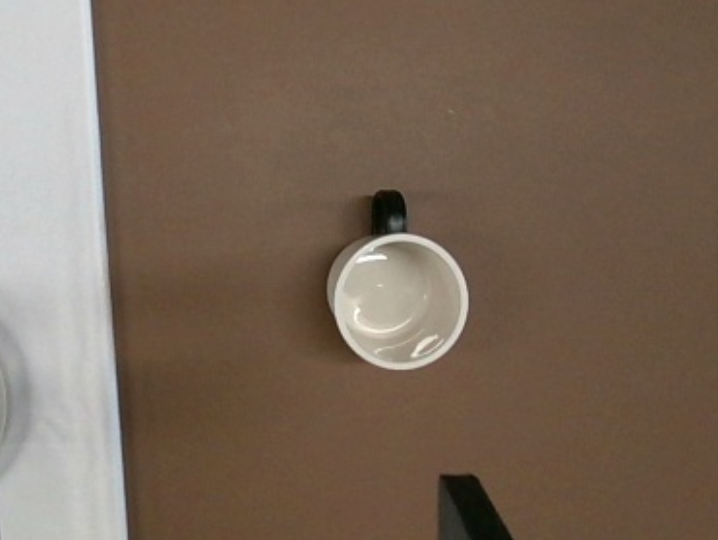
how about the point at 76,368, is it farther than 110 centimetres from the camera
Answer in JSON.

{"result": false}

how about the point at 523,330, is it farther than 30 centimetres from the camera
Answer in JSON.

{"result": true}

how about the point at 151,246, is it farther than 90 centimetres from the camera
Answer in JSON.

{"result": false}

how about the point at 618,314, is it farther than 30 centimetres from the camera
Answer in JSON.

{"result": true}

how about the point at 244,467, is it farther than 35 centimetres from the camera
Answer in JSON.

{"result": true}

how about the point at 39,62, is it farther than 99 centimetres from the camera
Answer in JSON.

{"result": false}

